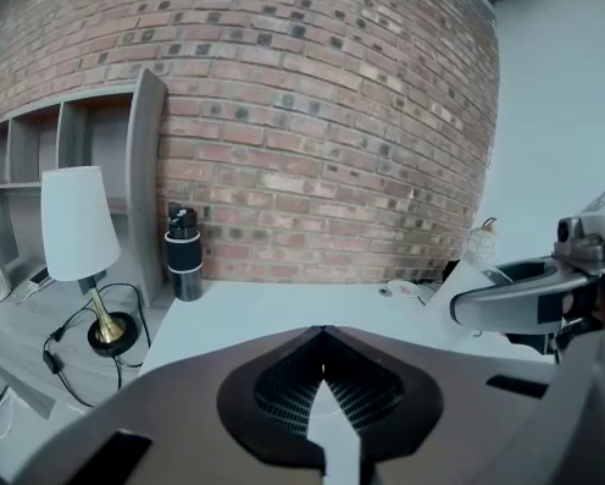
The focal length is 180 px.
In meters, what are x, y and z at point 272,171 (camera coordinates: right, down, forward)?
(-0.086, -0.199, 0.500)

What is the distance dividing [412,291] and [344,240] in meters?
0.395

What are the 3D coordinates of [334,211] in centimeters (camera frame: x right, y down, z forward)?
(10.3, -9.9, 58.1)

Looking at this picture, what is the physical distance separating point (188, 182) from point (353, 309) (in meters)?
0.626

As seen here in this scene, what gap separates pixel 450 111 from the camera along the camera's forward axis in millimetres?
507

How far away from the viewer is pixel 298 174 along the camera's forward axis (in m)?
0.515

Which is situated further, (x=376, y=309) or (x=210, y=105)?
(x=376, y=309)

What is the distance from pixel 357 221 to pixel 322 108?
1.233 ft

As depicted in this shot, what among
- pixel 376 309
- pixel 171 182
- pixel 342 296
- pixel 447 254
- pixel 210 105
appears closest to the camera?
pixel 210 105

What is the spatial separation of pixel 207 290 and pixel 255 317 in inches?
7.21

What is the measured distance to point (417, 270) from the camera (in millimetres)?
774

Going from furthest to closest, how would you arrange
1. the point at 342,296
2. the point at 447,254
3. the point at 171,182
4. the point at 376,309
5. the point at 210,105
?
1. the point at 447,254
2. the point at 342,296
3. the point at 376,309
4. the point at 171,182
5. the point at 210,105

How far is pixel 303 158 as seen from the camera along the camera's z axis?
501 millimetres

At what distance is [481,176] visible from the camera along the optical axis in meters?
0.652

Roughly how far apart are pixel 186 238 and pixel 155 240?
0.164 m

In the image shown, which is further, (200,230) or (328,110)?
(200,230)

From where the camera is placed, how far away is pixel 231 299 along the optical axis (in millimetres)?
520

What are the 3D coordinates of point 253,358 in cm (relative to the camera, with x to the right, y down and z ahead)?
(-1.9, 4.4, 6.3)

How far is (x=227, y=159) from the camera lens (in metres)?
0.463

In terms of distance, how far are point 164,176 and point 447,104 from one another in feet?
3.338

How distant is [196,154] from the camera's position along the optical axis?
1.447ft

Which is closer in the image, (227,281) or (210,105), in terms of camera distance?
(210,105)

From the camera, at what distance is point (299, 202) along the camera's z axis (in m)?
0.548
